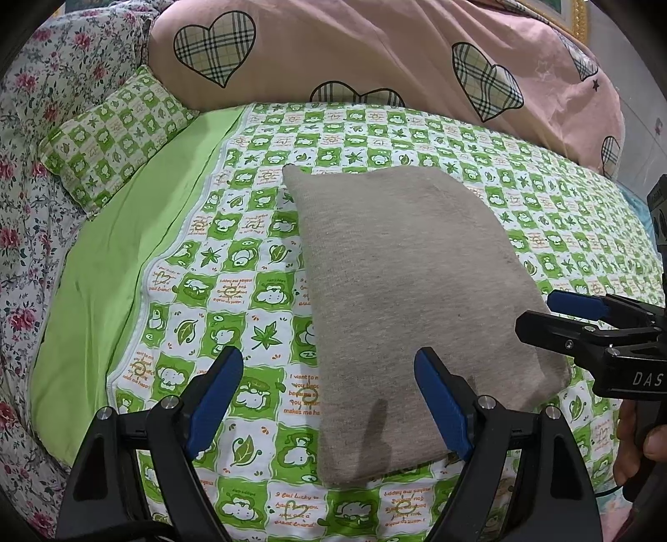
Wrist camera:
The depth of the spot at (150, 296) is 22 centimeters.
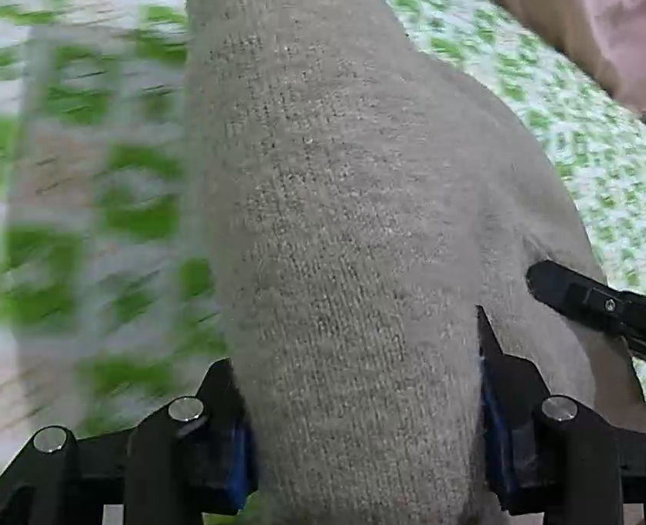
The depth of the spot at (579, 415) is 8 centimeters.
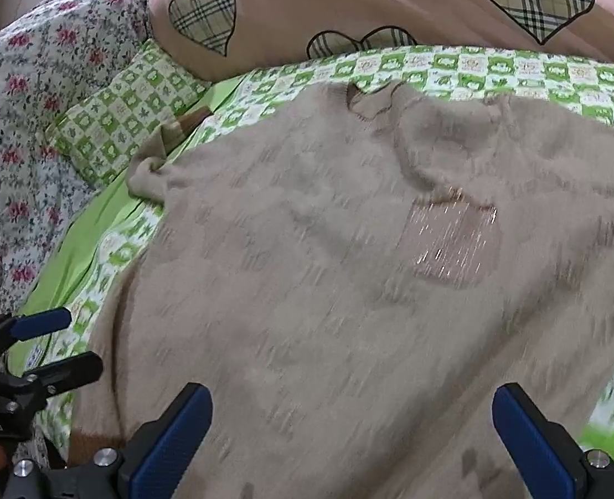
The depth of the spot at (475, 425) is 13 centimeters.
